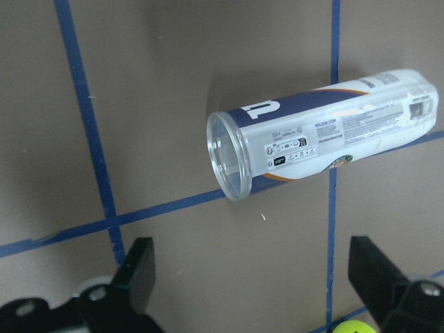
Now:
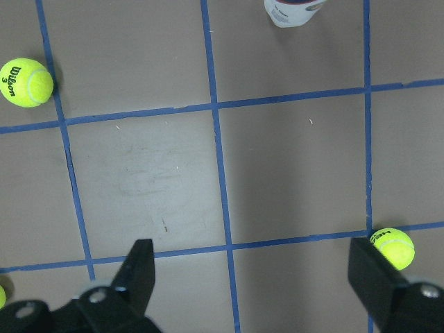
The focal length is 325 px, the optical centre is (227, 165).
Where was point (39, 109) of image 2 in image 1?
out of view
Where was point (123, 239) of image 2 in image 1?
out of view
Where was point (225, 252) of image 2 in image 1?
out of view
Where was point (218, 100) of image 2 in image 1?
[118, 213]
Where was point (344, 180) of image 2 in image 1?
[303, 278]
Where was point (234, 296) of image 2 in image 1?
out of view
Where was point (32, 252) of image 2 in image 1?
out of view
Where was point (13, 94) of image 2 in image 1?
out of view
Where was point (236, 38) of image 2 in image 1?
[141, 108]
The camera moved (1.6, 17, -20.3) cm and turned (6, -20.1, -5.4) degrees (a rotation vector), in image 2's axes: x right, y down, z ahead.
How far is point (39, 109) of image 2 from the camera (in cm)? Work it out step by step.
In image 1: out of view, so can't triangulate
Depth ≈ 50.0 cm
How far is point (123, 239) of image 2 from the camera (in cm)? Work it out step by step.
In image 1: out of view, so can't triangulate
Depth ≈ 54.6 cm
